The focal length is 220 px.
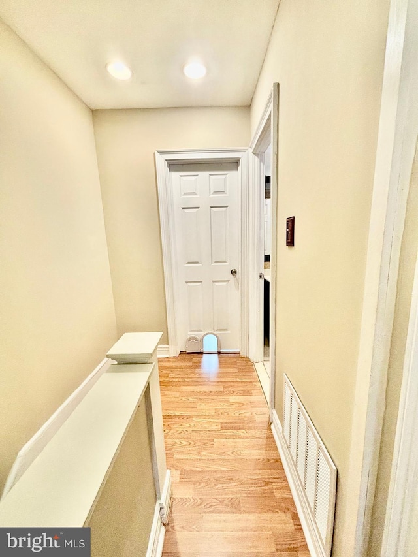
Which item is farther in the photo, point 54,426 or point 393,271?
point 54,426

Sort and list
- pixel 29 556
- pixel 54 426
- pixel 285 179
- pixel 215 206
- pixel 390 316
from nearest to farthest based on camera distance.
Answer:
pixel 29 556 → pixel 390 316 → pixel 285 179 → pixel 54 426 → pixel 215 206

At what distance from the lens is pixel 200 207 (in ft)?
7.22

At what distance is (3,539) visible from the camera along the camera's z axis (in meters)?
0.37

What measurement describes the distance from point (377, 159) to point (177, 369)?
2220 millimetres

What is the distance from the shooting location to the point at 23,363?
1.21 m

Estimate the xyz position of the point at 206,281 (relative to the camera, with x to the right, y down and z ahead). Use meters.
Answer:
(-0.03, 0.04, 2.35)

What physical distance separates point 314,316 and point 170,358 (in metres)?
1.90

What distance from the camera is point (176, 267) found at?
2.29 m

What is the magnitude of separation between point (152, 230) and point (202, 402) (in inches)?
64.9

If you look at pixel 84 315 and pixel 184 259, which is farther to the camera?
pixel 184 259

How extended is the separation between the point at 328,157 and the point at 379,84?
23 cm

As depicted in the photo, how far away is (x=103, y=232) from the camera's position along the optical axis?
2166mm

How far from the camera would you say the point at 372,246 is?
54 centimetres

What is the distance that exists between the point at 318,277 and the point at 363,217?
0.30m

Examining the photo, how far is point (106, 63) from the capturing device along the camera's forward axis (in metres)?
1.49

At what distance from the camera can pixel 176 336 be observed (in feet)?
7.91

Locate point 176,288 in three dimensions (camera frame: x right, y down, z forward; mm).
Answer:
(-353, 105, 2320)

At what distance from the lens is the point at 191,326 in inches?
96.6

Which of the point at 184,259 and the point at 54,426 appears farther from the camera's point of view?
the point at 184,259

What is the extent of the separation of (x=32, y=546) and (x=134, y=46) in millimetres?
2157

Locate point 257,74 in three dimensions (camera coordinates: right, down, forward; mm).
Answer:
(353, -1502, 1594)

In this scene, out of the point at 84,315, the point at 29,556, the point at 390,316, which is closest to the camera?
the point at 29,556
